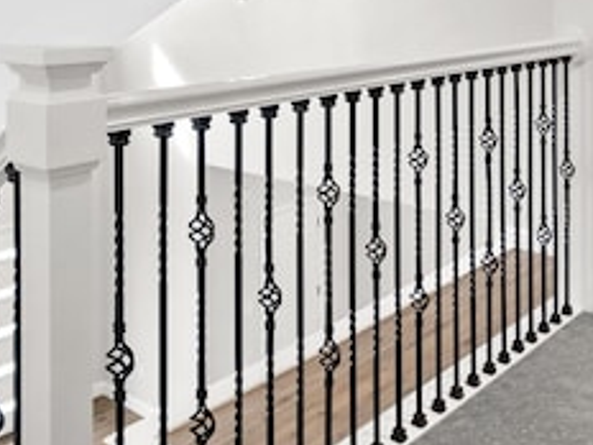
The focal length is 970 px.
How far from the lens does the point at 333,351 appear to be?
2290 millimetres

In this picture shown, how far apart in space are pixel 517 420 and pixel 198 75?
20.1 feet

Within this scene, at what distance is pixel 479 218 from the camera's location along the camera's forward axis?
6526 mm

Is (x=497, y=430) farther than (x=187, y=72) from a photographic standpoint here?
No

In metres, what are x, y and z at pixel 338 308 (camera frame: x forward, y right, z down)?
(8.16, 0.34, 0.70)

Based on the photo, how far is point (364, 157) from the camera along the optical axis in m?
7.14

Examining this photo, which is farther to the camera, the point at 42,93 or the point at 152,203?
the point at 152,203

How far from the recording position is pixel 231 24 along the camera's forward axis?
312 inches

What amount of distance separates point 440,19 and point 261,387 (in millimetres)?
2813

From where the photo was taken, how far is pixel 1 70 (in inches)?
250

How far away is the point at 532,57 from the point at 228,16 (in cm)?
513

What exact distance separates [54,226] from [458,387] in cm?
168

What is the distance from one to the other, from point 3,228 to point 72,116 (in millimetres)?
7576

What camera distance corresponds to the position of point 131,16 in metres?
6.43

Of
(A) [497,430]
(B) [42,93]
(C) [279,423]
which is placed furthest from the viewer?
(C) [279,423]

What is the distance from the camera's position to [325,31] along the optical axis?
725cm

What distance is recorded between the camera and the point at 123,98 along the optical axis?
1.56 metres

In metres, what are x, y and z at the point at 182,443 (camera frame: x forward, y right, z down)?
(6.17, -0.73, 1.39)

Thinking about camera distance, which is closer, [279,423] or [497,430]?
[497,430]

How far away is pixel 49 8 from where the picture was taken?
5654 mm

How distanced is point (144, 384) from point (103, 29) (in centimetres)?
488

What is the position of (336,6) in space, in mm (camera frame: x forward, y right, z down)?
(7154, 288, -1616)

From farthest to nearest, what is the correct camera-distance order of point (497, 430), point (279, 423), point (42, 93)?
point (279, 423)
point (497, 430)
point (42, 93)
